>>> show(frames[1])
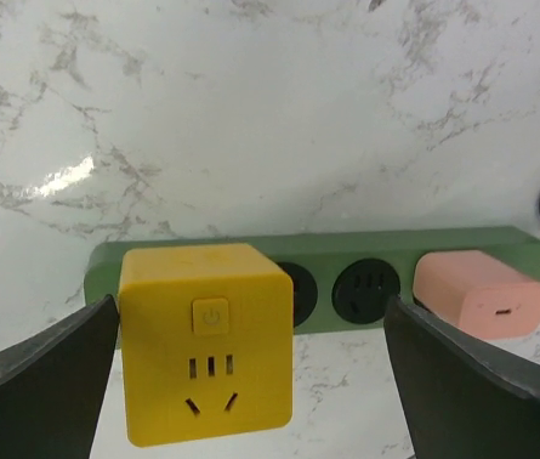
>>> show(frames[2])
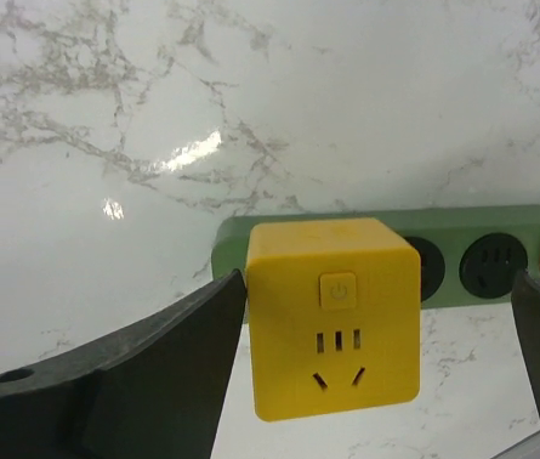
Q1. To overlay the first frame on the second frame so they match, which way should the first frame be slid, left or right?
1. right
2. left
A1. 1.

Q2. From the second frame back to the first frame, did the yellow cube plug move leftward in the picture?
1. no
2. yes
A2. 2.

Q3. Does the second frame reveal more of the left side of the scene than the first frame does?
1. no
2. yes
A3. 2.

